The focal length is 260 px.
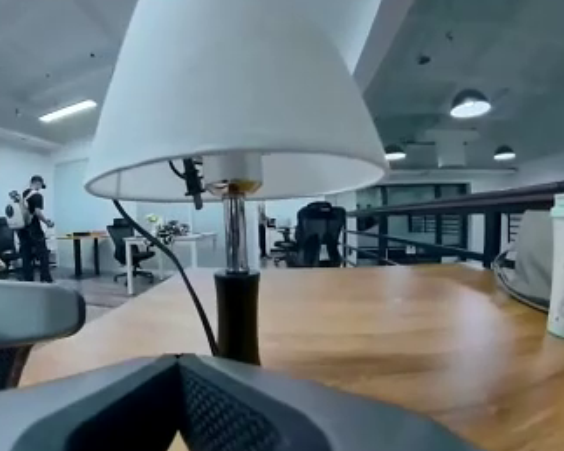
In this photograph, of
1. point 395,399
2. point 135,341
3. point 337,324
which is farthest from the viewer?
point 337,324

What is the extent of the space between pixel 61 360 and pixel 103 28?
398.8 cm

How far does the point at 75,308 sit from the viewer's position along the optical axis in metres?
0.087

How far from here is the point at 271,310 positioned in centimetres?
52.9

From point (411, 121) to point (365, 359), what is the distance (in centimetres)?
688.3

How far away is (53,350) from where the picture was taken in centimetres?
25.0

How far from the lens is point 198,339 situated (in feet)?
1.219

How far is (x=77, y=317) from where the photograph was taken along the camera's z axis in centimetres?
8.7

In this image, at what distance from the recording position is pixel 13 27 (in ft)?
5.352

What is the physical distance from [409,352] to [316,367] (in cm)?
13.9

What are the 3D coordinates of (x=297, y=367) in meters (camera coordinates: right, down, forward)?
(0.027, 0.173, 0.316)

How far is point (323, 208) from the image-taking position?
2.941m

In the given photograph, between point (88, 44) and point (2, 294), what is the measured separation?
4328 millimetres

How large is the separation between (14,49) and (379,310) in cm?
476.8

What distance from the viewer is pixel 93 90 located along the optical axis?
3.614m

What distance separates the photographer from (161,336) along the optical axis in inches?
14.36

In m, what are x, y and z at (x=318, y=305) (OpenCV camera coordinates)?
(0.081, 0.164, 0.566)

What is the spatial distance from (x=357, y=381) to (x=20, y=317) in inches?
12.78

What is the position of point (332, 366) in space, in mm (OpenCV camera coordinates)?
(71, 173, 325)

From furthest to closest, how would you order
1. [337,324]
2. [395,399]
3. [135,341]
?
1. [337,324]
2. [135,341]
3. [395,399]

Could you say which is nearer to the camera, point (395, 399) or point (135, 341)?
point (395, 399)

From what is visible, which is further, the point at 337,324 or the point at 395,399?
the point at 337,324
